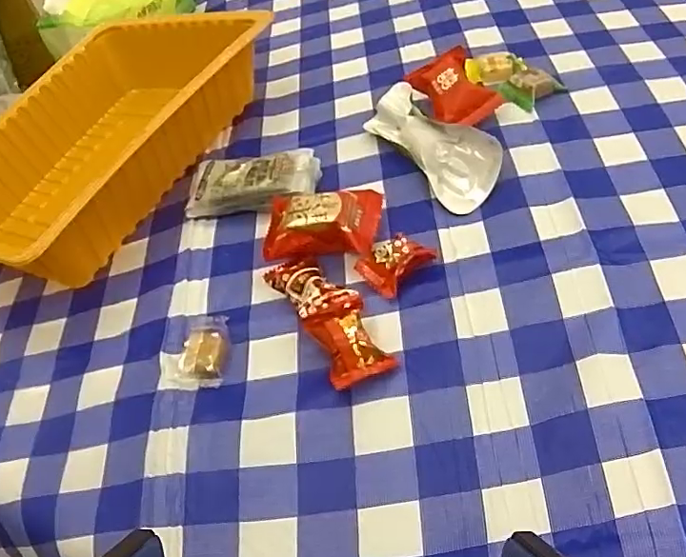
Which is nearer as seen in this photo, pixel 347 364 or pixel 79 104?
pixel 347 364

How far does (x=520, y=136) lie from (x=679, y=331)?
17.7cm

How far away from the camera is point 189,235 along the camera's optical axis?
0.464 metres

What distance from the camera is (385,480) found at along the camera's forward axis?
0.312 meters

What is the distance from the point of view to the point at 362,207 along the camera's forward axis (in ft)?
1.358

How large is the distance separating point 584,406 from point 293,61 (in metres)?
0.405

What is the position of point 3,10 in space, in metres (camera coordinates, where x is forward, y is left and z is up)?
(1.296, 0.695, 0.579)

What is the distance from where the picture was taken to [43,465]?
36.9 centimetres

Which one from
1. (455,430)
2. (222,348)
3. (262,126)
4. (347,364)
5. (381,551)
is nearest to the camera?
(381,551)

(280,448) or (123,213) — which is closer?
(280,448)

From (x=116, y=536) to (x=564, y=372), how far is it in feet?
0.761

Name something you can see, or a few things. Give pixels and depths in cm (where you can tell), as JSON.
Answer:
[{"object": "grey packet", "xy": [252, 182], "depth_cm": 45.4}, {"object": "clear-wrapped biscuit", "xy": [202, 352]}, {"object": "empty orange tray", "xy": [107, 143]}, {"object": "silver pouch", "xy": [445, 153], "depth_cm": 42.5}]

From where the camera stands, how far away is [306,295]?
38.3 centimetres

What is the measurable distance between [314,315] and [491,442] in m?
0.115

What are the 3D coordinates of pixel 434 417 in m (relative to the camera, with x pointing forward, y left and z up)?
(0.328, -0.043, -0.065)

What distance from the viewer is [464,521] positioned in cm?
28.8

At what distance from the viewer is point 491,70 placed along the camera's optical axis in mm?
489

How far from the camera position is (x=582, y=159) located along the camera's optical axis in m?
0.419
